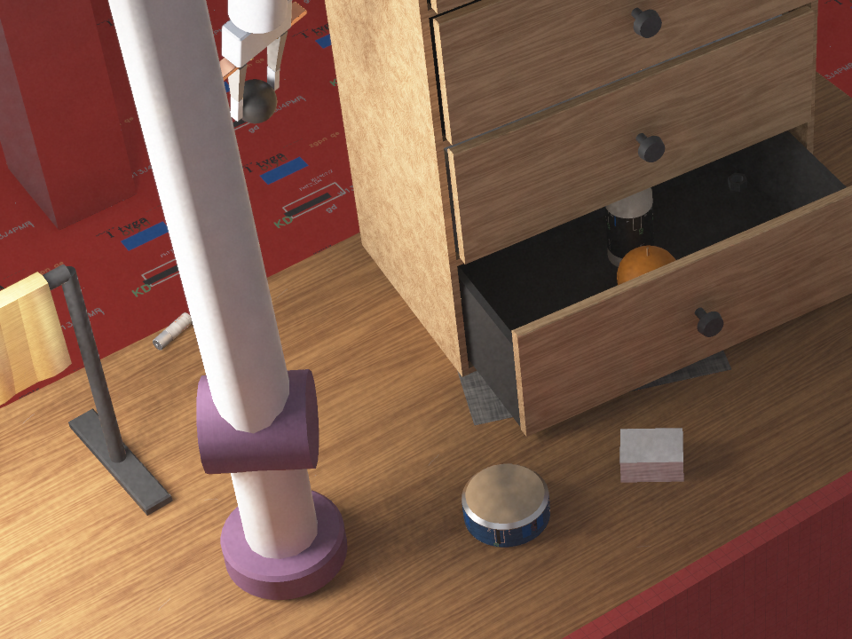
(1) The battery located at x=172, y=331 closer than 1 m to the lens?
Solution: Nope.
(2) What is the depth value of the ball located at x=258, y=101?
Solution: 2.16 m.
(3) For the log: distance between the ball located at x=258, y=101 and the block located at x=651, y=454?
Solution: 0.52 m.
